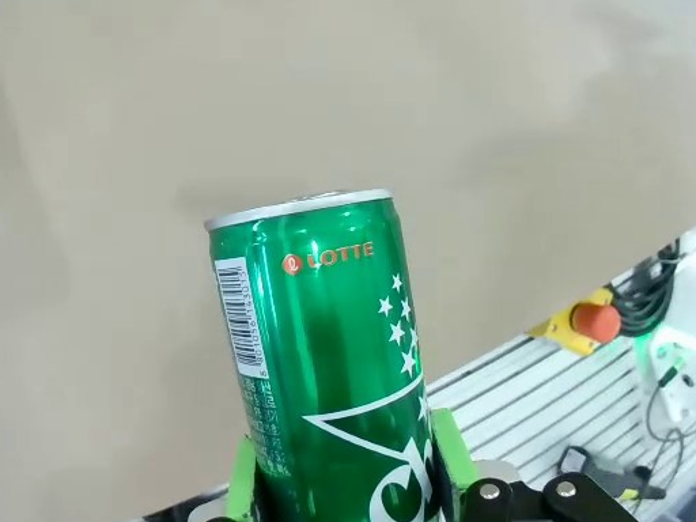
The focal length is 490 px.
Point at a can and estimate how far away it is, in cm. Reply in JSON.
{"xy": [329, 400], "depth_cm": 10.9}
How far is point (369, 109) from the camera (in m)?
0.328
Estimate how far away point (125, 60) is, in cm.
28.8
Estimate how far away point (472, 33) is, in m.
0.337
